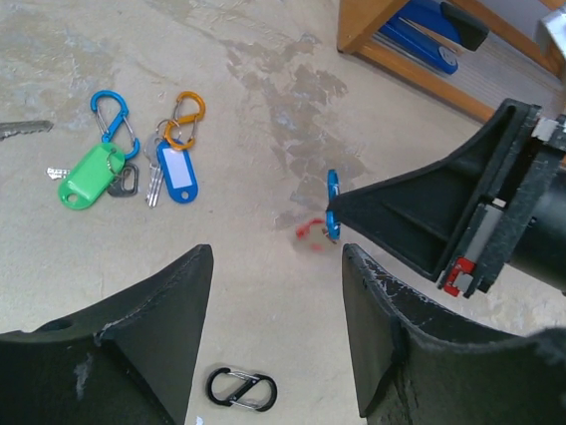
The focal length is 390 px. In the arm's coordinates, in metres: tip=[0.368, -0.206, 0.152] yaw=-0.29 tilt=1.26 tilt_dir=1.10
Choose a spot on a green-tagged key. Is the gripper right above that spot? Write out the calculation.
Green-tagged key: pixel (97, 170)
Going straight down, the gripper lands at: (184, 292)
Offset right in the picture ≈ -0.065 m
Offset up in the picture ≈ 0.071 m
Picture right, in the arm's axes = (cos(yaw), sin(yaw)) = (cos(-0.29), sin(-0.29)) = (0.958, -0.286)
Picture up, in the arm's axes = (-sin(yaw), cos(yaw)) = (0.286, 0.958)
Move = offset right · picture right + offset up · picture up = -0.065 · (0.958, -0.286) + 0.071 · (0.286, 0.958) = (-0.042, 0.087) m
Target = tip + move = (0.368, -0.206) + (-0.042, 0.087) = (0.326, -0.119) m
Length of the move = √((-0.042)² + 0.087²) = 0.097 m
Lined up (within 0.02 m)? 0.097 ≥ 0.02, so no
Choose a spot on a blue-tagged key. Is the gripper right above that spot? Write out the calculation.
Blue-tagged key: pixel (176, 166)
Going straight down, the gripper lands at: (184, 292)
Offset right in the picture ≈ -0.016 m
Offset up in the picture ≈ 0.086 m
Picture right, in the arm's axes = (cos(yaw), sin(yaw)) = (cos(-0.29), sin(-0.29)) = (0.958, -0.286)
Picture up, in the arm's axes = (-sin(yaw), cos(yaw)) = (0.286, 0.958)
Move = offset right · picture right + offset up · picture up = -0.016 · (0.958, -0.286) + 0.086 · (0.286, 0.958) = (0.009, 0.087) m
Target = tip + move = (0.368, -0.206) + (0.009, 0.087) = (0.377, -0.119) m
Length of the move = √(0.009² + 0.087²) = 0.087 m
Lined up (within 0.02 m)? 0.087 ≥ 0.02, so no
